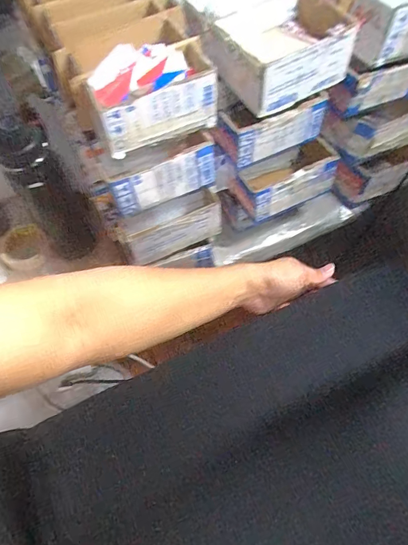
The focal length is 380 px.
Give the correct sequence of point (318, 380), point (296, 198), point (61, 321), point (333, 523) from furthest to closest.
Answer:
1. point (296, 198)
2. point (318, 380)
3. point (333, 523)
4. point (61, 321)

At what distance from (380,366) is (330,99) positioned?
38.0cm

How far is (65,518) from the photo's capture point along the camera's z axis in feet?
1.376

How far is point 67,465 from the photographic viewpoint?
0.444 m

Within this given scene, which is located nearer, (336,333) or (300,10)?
(336,333)

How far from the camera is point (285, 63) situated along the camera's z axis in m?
0.485

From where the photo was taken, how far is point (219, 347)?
498 mm

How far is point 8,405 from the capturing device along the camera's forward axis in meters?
0.801

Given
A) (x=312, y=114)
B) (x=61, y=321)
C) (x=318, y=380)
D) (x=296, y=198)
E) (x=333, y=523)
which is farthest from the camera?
(x=296, y=198)

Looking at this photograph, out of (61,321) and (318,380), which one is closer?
(61,321)

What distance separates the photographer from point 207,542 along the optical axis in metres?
0.419

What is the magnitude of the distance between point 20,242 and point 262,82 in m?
0.561

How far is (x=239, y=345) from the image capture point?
0.498 m

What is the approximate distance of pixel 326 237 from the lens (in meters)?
0.791

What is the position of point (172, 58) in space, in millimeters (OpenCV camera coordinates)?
(-42, -279, 500)

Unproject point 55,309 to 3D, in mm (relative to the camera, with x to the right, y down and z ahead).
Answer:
(-122, 30, 315)

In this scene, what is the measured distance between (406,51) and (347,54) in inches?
3.73

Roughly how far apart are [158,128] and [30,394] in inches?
24.89

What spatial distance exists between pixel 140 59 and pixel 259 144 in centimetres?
20.1

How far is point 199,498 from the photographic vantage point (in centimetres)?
43.8

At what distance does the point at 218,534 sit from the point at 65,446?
20.1cm

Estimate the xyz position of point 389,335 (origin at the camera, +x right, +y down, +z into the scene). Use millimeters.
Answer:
(231, 79, 476)
